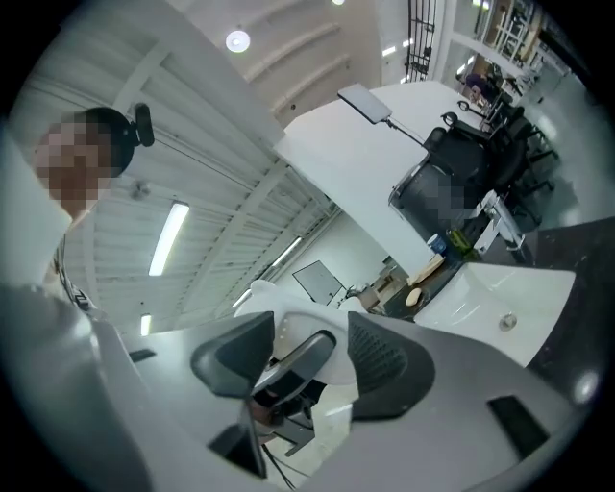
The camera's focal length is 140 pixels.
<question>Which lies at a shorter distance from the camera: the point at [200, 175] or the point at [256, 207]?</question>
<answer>the point at [200, 175]</answer>
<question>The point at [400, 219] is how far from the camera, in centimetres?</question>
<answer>113.0 centimetres</answer>
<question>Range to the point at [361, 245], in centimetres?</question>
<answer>455.6 centimetres</answer>
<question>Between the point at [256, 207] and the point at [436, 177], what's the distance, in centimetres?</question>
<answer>244.6 centimetres</answer>
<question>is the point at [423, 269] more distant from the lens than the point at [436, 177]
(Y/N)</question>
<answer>N</answer>
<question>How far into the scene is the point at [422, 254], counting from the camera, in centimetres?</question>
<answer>105.3 centimetres</answer>
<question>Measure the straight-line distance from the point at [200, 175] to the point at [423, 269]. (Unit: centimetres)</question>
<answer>226.3 centimetres</answer>
